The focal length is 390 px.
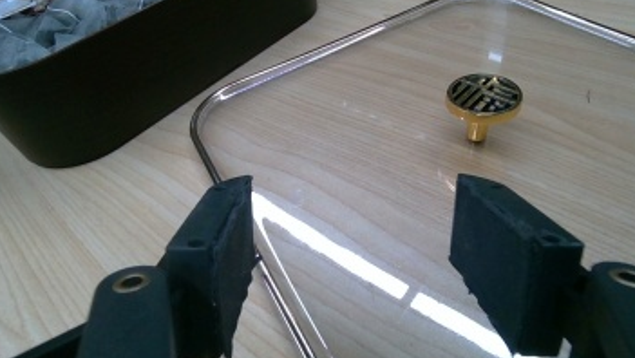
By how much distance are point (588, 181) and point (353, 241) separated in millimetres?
108

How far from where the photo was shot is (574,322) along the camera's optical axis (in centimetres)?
6.7

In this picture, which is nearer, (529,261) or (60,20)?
(529,261)

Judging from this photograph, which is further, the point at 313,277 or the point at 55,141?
the point at 55,141

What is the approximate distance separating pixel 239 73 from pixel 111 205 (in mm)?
124

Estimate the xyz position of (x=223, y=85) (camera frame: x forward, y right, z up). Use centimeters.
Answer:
(26.3, -6.3, 6.3)

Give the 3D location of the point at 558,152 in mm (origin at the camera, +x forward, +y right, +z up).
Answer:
(186, 115, 13)

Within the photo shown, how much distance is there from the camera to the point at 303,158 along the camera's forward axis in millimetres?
208

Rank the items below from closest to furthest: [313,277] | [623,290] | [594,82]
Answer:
[623,290], [313,277], [594,82]

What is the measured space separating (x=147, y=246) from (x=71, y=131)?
8.7 cm

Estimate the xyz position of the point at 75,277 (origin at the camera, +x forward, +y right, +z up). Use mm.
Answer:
(178, -110, -45)

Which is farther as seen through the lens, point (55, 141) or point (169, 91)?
point (169, 91)

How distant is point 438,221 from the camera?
17.0 centimetres

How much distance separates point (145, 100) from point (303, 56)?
10.6 cm

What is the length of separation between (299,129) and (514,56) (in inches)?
5.58

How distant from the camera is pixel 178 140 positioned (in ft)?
0.769

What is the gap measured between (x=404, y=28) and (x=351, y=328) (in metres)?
0.222

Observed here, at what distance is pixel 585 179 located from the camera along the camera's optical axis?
6.80 inches

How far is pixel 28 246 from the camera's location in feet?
0.639

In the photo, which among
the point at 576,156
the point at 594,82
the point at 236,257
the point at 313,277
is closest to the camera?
the point at 236,257

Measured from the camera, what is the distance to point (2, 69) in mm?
217

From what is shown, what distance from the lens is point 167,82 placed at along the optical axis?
0.796 ft

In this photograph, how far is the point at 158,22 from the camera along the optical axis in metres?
0.222
